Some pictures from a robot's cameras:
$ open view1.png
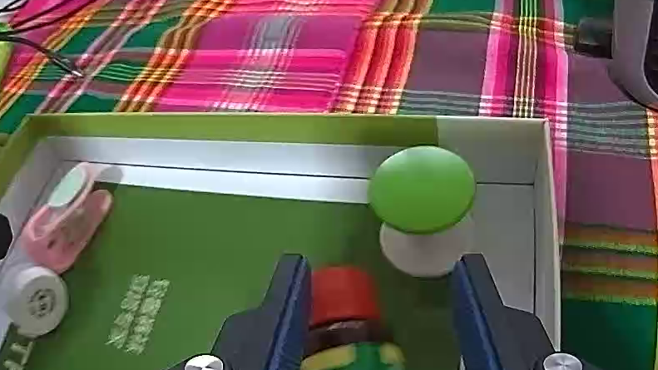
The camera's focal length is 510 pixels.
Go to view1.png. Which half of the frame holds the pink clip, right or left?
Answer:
Left.
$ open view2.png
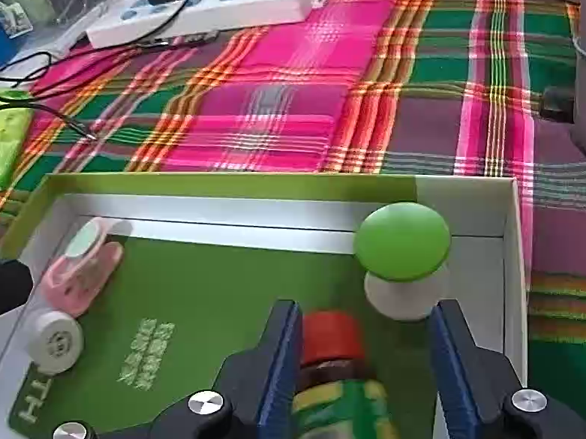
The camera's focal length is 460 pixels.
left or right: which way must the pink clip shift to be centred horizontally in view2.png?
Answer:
Right.
